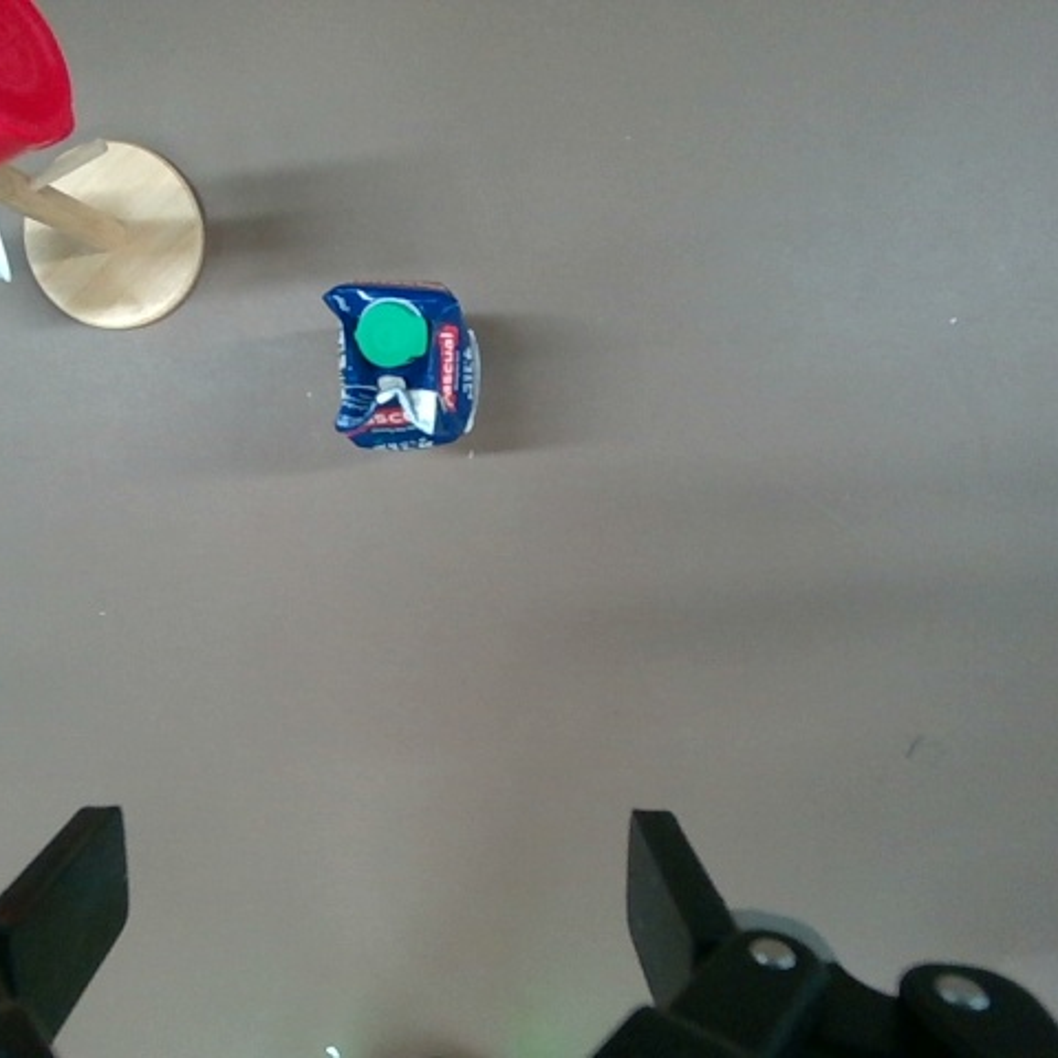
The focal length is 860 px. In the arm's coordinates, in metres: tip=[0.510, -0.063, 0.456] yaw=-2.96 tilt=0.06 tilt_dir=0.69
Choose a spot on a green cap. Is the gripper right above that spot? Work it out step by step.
Green cap: at (391, 331)
Going straight down, the gripper lands at: (450, 549)
Offset right in the picture: about -0.021 m
Offset up in the picture: about 0.132 m
Picture right, in the arm's axes = (cos(yaw), sin(yaw)) = (cos(-2.96), sin(-2.96)) = (-0.984, -0.181)
Picture up, in the arm's axes = (-sin(yaw), cos(yaw)) = (0.181, -0.984)
Move = offset right * picture right + offset up * picture up = -0.021 * (-0.984, -0.181) + 0.132 * (0.181, -0.984) = (0.045, -0.126) m
Target = tip + move = (0.510, -0.063) + (0.045, -0.126) = (0.555, -0.189) m
Distance to move = sqrt(0.045^2 + (-0.126)^2) = 0.134 m
Lined up (within 0.02 m)? 0.134 >= 0.02, so no
